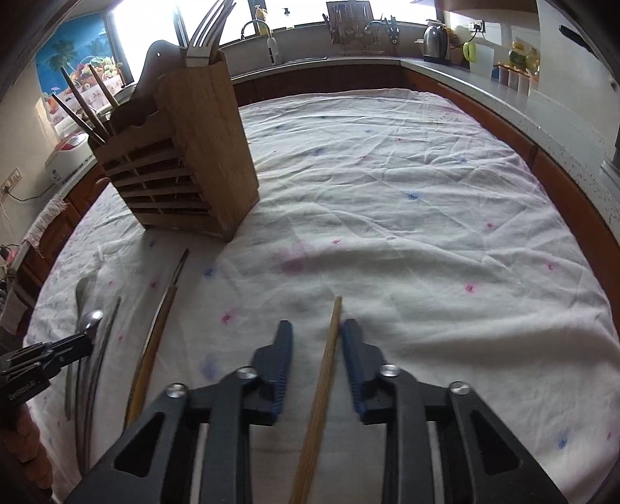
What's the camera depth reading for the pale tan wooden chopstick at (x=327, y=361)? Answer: 113 millimeters
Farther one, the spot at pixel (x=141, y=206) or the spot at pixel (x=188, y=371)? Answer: the spot at pixel (x=141, y=206)
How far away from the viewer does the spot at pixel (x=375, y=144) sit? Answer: 238 millimeters
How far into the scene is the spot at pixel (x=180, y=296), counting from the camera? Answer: 153 millimeters
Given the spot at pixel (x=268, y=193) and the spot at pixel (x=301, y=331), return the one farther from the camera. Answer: the spot at pixel (x=268, y=193)
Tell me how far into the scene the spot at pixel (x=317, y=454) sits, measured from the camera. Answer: 85 millimeters
